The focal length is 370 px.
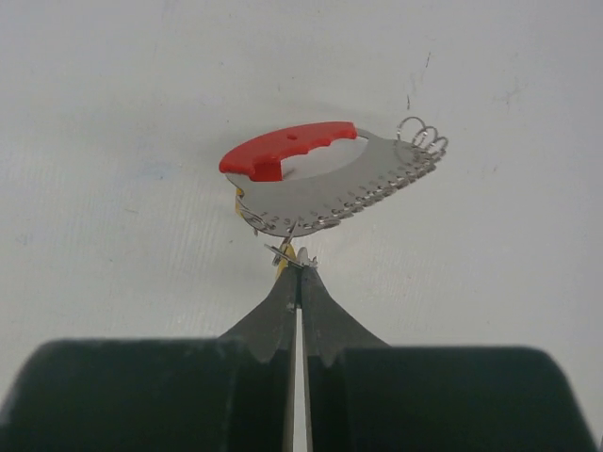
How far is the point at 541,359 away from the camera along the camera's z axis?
3.3 centimetres

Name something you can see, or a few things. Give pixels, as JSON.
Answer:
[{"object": "keyring", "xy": [330, 184]}]

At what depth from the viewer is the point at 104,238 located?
0.984 feet

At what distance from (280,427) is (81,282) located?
0.29 meters

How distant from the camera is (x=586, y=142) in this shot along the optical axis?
36.4 centimetres

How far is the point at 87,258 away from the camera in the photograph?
11.77 inches

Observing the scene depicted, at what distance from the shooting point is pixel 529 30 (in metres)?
0.35

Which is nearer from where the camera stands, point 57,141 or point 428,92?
point 57,141

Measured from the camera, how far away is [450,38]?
33.5 centimetres

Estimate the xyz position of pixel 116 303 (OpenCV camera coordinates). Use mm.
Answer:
(-155, 61, 305)

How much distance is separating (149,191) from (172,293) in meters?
0.09

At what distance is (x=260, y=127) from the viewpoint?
31.4cm

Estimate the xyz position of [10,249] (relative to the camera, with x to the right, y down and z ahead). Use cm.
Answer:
(-23.2, 1.4, 29.0)

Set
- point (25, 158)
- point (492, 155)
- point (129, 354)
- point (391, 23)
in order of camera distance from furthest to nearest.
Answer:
point (492, 155), point (391, 23), point (25, 158), point (129, 354)

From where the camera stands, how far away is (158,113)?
0.30m

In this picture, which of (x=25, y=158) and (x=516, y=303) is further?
(x=516, y=303)

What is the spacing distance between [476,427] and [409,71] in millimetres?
352

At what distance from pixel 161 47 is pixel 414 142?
0.23 metres
